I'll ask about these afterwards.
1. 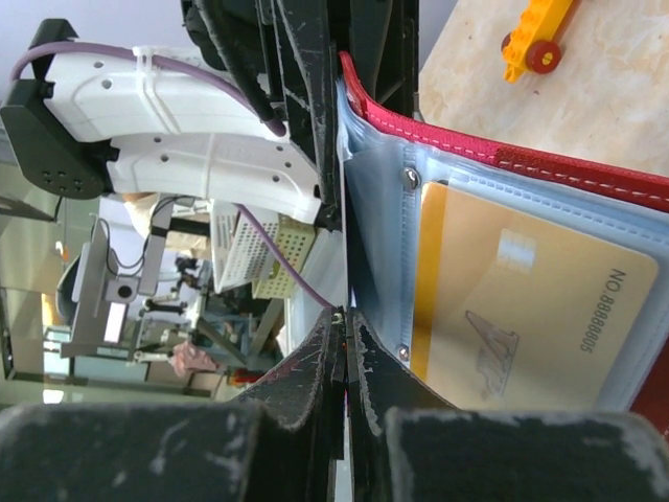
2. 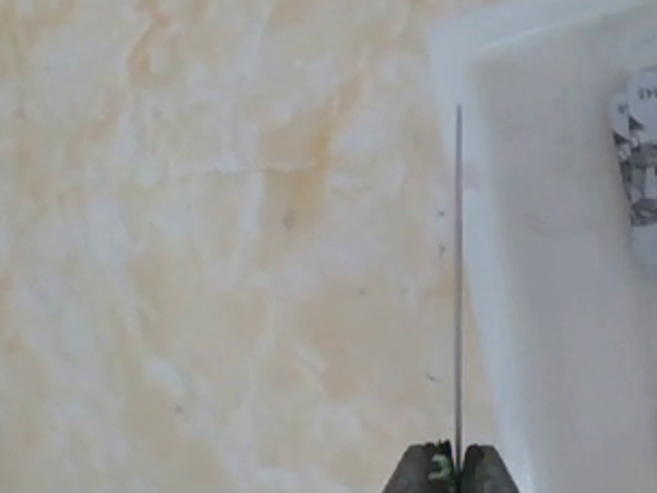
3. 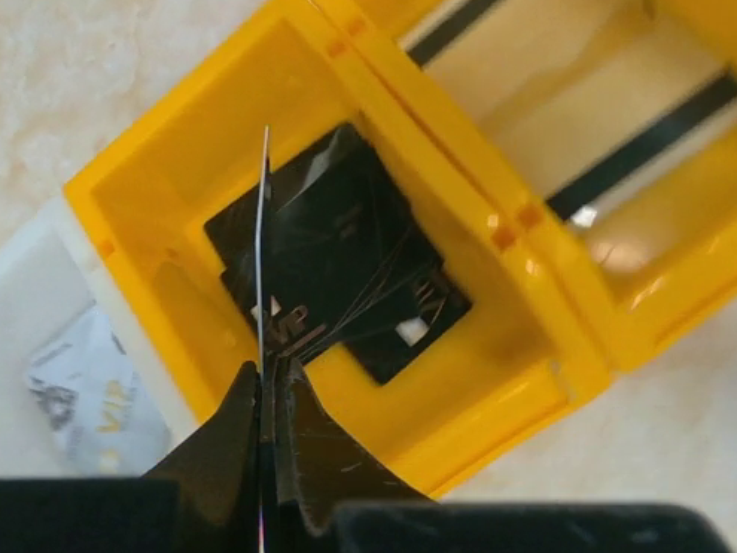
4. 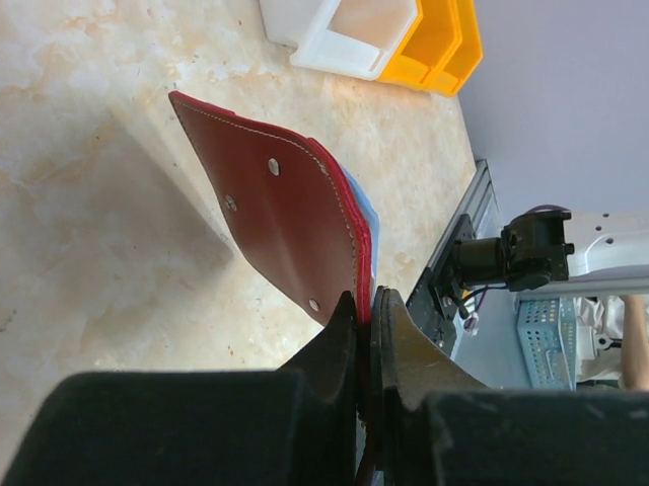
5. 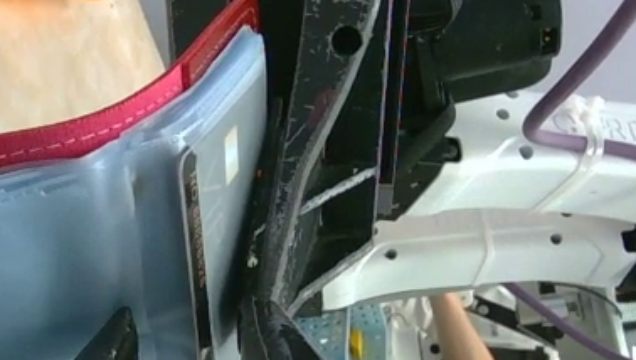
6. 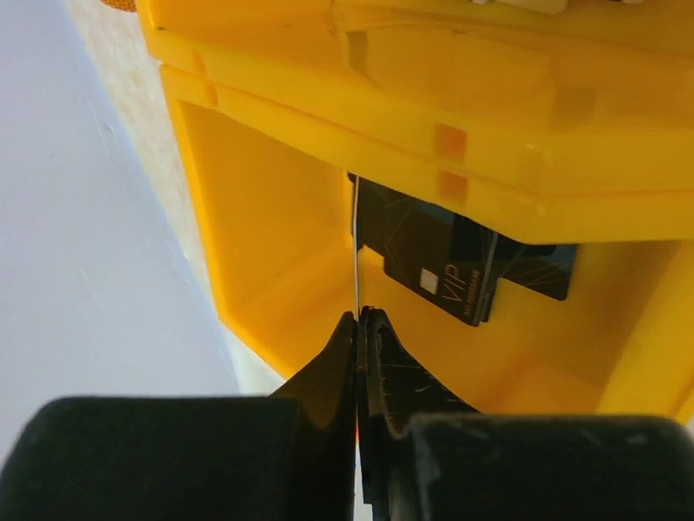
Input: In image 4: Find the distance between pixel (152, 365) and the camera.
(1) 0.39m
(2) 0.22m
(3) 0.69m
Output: 2
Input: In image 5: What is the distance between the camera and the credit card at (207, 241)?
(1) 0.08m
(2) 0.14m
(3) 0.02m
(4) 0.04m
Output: 2
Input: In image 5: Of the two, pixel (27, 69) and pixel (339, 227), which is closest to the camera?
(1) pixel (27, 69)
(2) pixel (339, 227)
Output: 2
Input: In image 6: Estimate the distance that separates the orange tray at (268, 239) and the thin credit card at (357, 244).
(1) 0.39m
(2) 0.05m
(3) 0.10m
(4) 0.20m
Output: 2
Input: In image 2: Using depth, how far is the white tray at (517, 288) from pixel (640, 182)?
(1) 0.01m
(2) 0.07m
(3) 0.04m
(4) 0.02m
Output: 2
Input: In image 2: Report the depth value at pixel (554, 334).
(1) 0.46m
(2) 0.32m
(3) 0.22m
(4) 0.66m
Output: 3
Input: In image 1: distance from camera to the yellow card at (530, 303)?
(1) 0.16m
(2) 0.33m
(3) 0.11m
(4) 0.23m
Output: 3
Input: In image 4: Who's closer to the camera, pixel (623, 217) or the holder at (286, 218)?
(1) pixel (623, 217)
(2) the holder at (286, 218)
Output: 2
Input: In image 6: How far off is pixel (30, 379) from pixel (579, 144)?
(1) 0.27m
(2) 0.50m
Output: 2
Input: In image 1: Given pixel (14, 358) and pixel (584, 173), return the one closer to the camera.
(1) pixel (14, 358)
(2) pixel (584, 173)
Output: 2
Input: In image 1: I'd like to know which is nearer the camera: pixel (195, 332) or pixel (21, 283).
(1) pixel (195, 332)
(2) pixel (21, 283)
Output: 1
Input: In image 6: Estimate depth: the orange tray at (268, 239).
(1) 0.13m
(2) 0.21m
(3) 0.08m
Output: 2
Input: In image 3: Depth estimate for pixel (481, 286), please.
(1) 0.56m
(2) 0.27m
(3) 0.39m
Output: 2
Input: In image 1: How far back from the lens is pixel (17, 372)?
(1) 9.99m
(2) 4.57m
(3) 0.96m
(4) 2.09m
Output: 2
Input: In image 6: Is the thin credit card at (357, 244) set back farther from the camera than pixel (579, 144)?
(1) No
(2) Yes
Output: 2
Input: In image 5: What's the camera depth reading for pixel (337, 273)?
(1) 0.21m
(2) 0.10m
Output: 1
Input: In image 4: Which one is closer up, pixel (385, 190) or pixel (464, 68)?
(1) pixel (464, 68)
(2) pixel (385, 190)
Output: 2
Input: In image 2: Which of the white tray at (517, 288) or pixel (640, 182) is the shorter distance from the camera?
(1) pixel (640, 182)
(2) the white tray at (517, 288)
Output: 2
